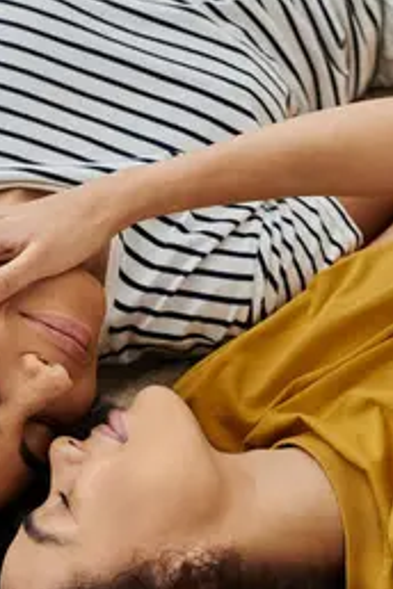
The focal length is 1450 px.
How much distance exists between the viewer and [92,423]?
1050 mm

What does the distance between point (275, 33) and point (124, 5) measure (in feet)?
0.44

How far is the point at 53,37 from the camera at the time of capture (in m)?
1.18

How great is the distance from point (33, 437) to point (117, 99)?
12.3 inches

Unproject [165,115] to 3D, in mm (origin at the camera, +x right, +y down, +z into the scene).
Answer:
(-25, -142, 1167)

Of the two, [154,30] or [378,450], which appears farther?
[154,30]

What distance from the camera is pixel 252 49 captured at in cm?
123

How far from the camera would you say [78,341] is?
1.02 m

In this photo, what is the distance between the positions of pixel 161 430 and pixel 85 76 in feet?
1.18

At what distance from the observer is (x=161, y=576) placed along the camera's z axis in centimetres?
89

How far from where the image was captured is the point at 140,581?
882 mm

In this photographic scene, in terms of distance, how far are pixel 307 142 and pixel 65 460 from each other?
0.28 metres

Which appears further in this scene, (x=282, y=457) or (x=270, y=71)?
(x=270, y=71)

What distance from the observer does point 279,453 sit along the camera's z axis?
3.20ft

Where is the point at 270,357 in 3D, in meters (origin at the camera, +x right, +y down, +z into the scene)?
(0.06, 0.05, 1.08)

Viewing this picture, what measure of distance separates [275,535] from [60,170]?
0.35 m

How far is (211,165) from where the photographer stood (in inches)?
40.5

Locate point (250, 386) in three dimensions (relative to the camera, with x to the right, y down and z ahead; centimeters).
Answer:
(4, 7, 106)

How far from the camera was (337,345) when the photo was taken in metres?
1.06
